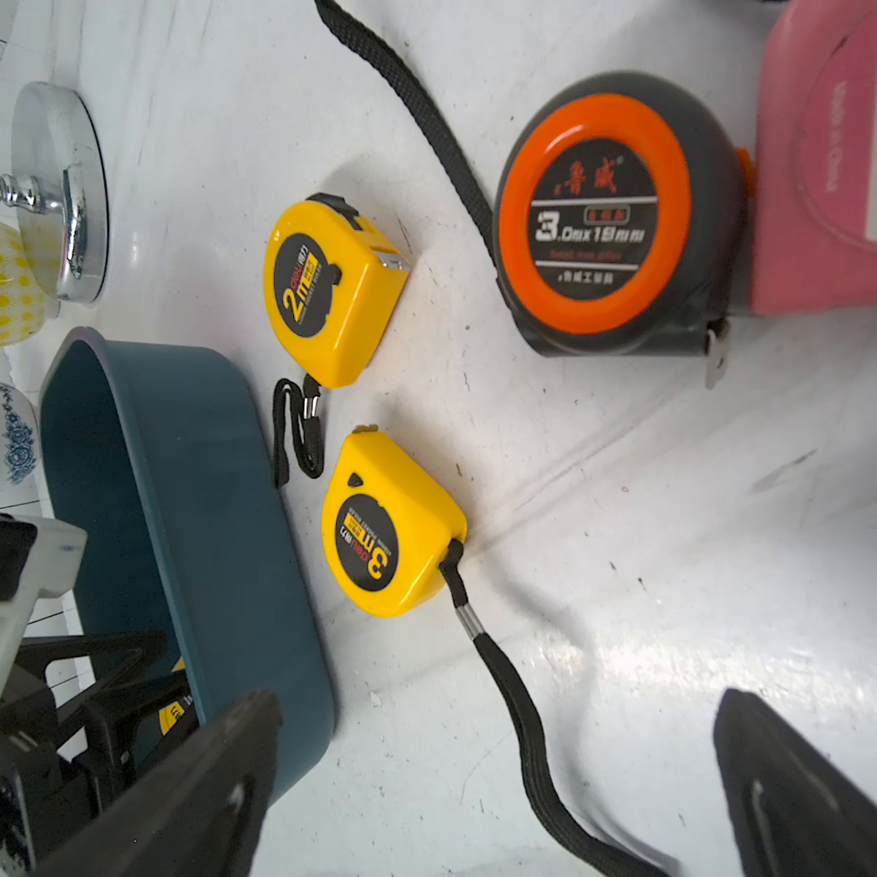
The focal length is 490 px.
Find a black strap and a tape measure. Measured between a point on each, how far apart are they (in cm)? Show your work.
Black strap: pixel (567, 829), depth ≈ 16.4 cm
Tape measure: pixel (620, 193), depth ≈ 10.2 cm
Difference in the image plane ≈ 16.9 cm
Depth difference = 16.4 - 10.2 = 6.2 cm
Distance = √(difference in the image plane² + depth difference²) = √(16.9² + 6.2²) = 18.0 cm
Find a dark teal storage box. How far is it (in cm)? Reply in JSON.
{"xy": [158, 470], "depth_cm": 21.2}
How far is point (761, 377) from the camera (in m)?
0.123
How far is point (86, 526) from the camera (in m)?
0.310
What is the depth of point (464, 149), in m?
0.165
